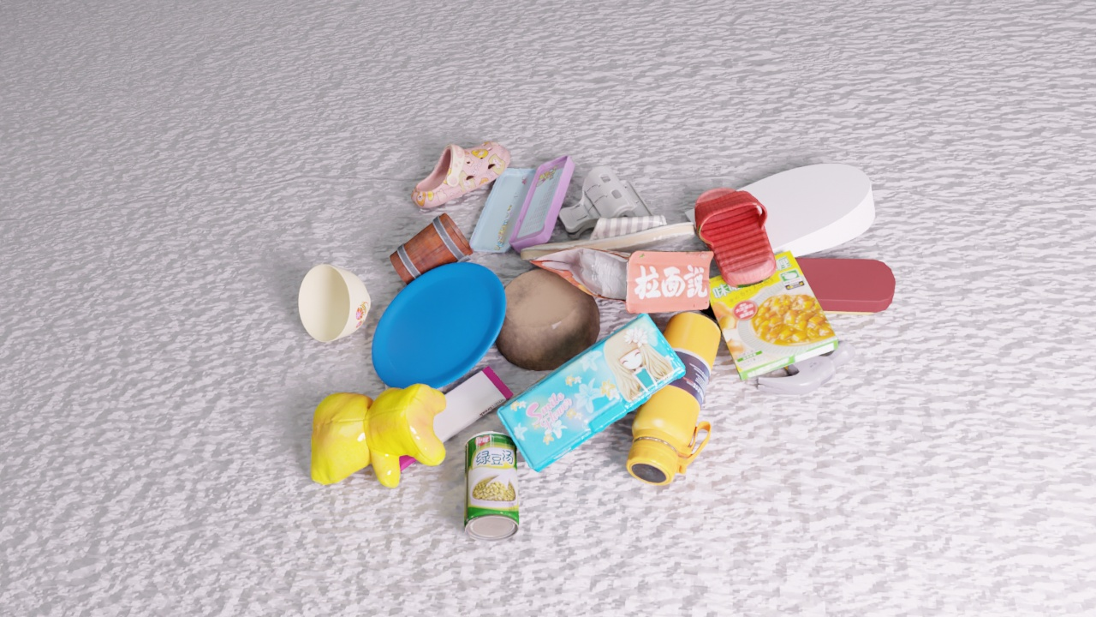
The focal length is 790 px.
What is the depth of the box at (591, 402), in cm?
100.8
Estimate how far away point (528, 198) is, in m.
1.322
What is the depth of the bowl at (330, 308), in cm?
121.7
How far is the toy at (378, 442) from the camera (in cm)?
102.8
